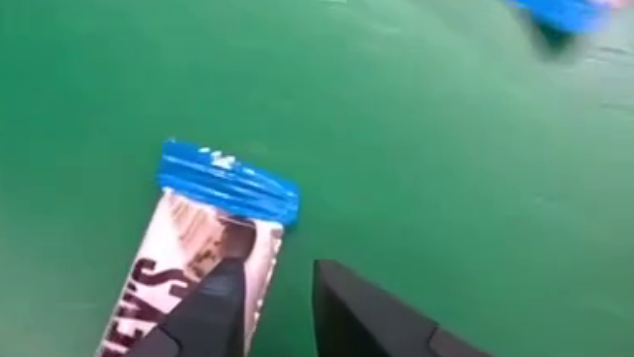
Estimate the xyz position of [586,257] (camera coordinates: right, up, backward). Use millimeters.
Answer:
(62, -18, -134)

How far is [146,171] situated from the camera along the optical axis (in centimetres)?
12.7

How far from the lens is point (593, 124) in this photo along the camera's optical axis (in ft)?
0.493

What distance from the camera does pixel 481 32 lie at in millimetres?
159

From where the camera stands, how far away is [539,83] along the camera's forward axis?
0.504 feet

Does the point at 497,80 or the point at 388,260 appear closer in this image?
the point at 388,260

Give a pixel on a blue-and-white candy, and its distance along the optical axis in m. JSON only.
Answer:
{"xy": [202, 253], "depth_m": 0.117}

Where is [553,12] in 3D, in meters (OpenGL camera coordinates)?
(0.064, 0.045, -0.160)

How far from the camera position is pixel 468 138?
0.143 metres

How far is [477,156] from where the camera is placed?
5.57 inches

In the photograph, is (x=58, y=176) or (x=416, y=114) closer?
(x=58, y=176)

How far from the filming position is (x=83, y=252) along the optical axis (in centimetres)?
11.7

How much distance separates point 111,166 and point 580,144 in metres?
0.118

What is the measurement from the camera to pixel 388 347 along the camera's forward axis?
7.2 cm

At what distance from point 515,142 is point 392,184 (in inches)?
1.37

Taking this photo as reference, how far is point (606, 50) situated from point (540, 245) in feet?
0.209

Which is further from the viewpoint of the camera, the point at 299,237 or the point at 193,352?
the point at 299,237

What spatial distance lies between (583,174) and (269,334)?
0.287 ft
